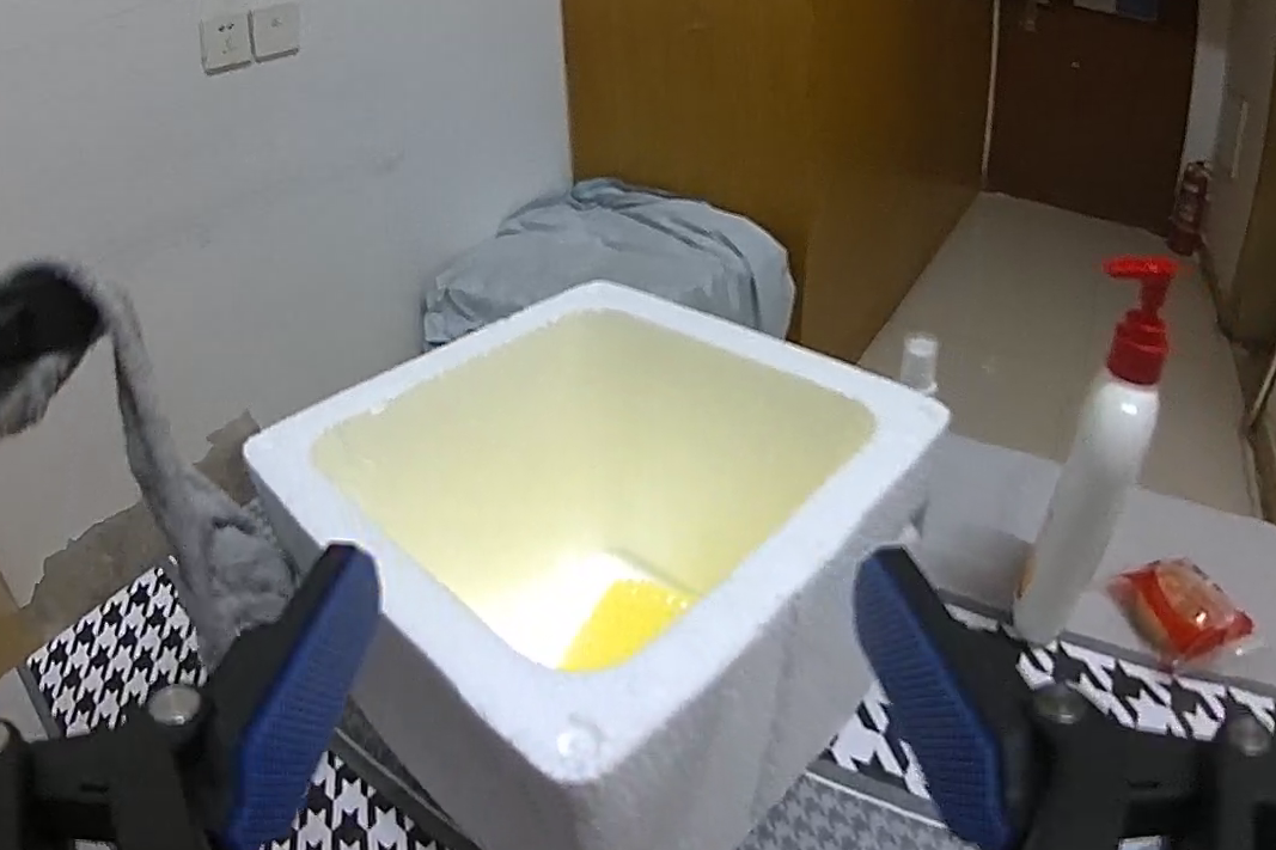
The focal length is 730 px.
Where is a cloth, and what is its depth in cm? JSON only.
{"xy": [696, 255], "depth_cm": 135.8}
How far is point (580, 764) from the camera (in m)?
0.128
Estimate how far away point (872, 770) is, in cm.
26.9
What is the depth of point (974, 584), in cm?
35.6
